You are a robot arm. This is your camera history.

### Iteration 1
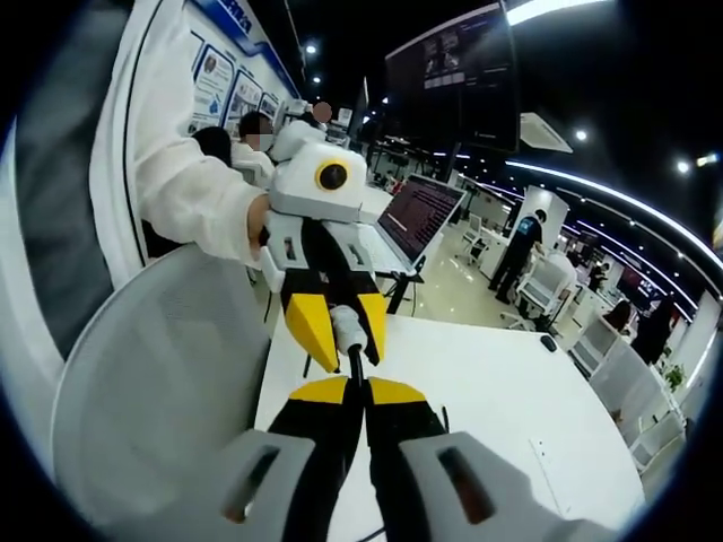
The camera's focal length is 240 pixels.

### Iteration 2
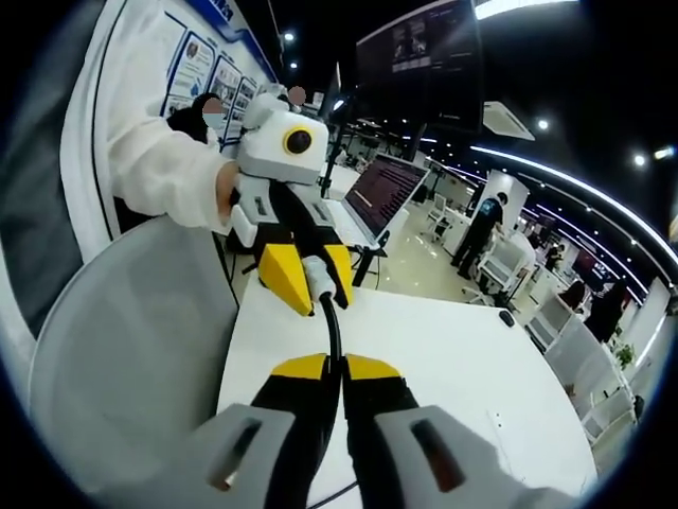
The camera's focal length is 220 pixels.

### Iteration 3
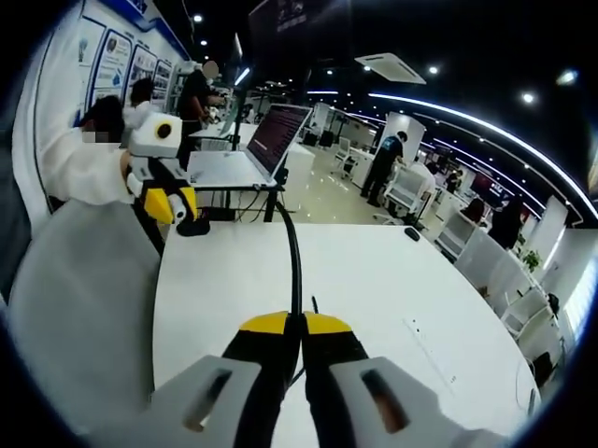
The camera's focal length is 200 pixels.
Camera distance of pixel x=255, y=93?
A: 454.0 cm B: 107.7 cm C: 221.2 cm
A
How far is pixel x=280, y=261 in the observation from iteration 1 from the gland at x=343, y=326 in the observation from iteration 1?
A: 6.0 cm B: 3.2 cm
A
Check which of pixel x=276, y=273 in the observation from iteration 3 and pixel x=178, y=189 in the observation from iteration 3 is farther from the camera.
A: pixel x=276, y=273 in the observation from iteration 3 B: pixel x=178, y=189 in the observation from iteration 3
A
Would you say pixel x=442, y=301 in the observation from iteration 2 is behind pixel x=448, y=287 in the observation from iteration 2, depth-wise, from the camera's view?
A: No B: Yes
A
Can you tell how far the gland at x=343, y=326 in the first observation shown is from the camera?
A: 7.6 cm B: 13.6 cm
B
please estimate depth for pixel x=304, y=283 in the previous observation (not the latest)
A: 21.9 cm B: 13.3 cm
B
